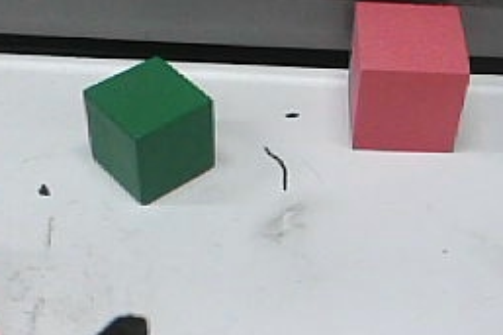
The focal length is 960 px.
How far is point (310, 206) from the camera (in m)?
0.513
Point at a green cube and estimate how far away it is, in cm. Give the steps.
Location: (149, 118)
Edges: (123, 70), (180, 184)
Size in the image = sqrt((180 - 123)^2 + (184 - 70)^2) = 127 px
Actual size ≈ 6.6 cm
Distance = focal length * actual size / size in the image = 960 * 6.6 / 127 = 49.9 cm
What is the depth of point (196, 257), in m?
0.481
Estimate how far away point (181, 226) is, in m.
0.495
